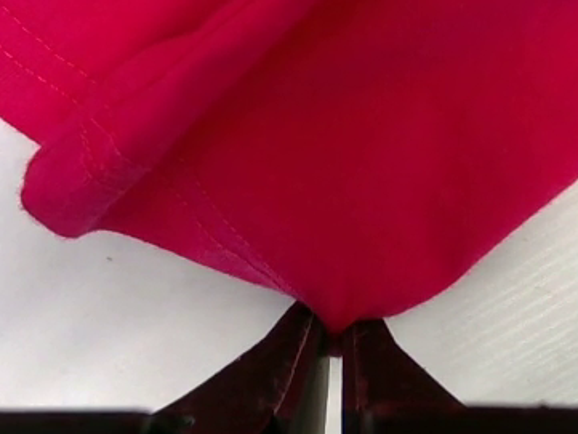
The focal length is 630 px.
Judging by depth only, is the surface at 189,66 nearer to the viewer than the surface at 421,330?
Yep

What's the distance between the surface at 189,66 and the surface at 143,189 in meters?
Around 0.029 m.

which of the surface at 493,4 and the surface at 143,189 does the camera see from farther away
The more distant is the surface at 143,189.

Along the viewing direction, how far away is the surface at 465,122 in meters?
I'd say 0.115 m.

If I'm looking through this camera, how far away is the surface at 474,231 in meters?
Close to 0.128 m.

